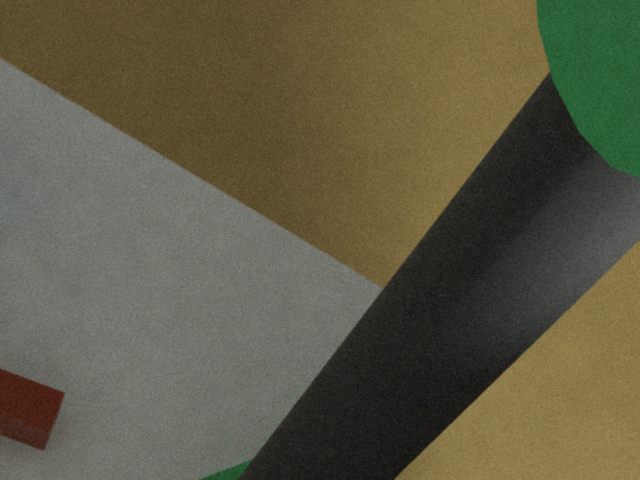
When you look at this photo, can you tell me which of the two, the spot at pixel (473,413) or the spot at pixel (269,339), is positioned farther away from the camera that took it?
The spot at pixel (473,413)
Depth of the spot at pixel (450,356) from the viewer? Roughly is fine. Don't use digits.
Seventy-three centimetres
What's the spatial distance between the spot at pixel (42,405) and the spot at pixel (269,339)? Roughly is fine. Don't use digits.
Fifteen centimetres
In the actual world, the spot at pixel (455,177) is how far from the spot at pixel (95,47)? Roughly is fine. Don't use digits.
Forty centimetres
